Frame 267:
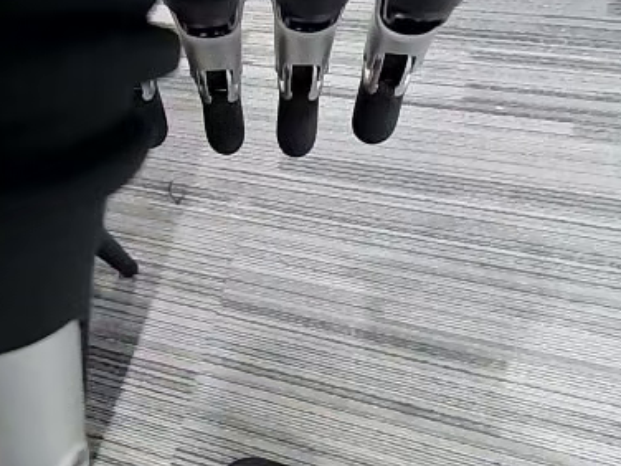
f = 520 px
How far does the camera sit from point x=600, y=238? 24.5 inches.
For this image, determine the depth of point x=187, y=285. 24.4 inches.
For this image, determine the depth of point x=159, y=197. 26.5 inches.
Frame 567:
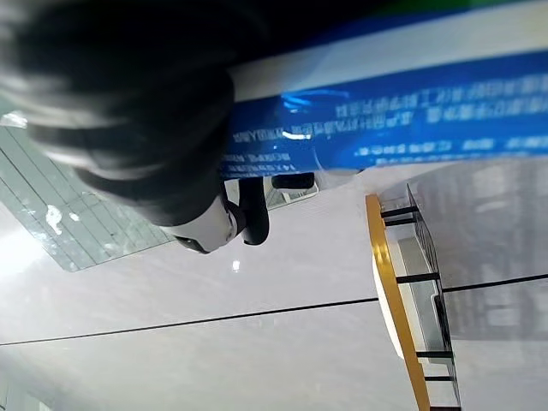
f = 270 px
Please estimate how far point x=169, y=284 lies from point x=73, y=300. 10.9 inches.
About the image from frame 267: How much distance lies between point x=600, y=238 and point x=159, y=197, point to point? 20.5 inches.
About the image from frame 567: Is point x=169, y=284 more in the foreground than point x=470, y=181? No.
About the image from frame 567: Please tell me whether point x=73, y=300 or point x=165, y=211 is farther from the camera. Point x=73, y=300.
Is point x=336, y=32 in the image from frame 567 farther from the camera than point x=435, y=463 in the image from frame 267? No.
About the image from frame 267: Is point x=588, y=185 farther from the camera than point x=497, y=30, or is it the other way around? Point x=497, y=30.
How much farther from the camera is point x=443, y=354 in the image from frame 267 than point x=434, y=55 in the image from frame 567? 20.3 inches.
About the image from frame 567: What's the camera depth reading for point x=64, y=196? 18.5 inches.
